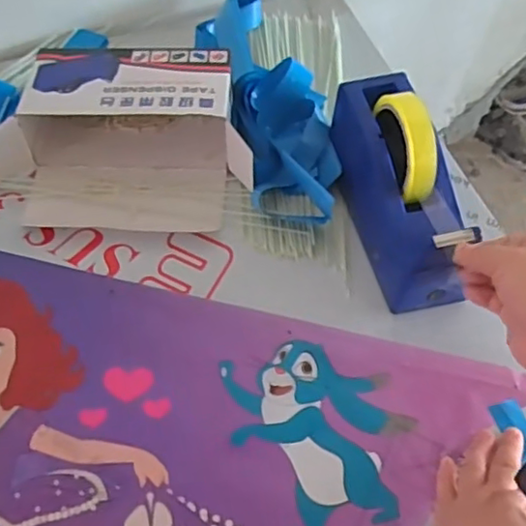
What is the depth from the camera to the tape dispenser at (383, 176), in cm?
53.2
